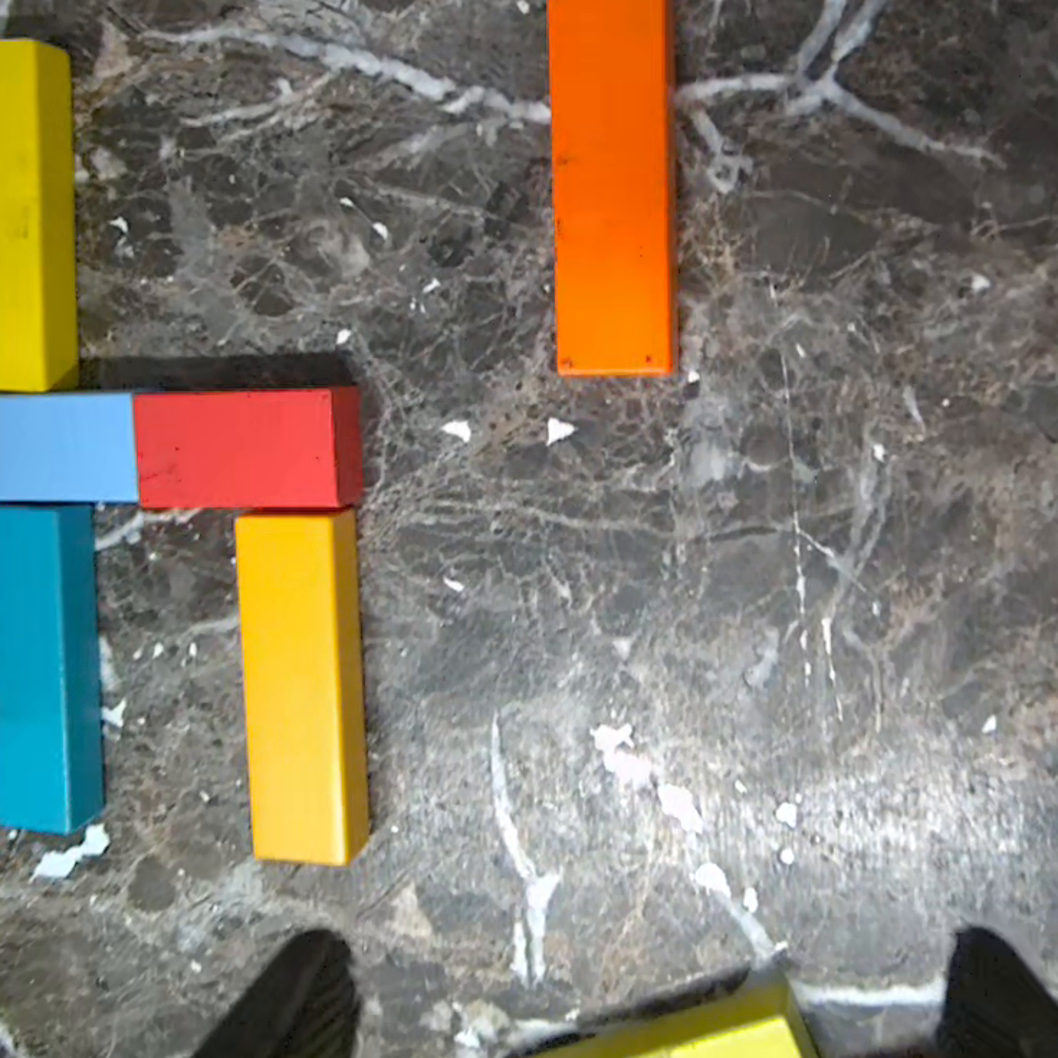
| the yellow-orange block at (301, 690) width estimate | 1.3 inches |
| front-most of the orange block at (610, 173), the short light blue block at (42, 446) | the orange block |
| depth at the red block at (250, 446) | 10.2 inches |
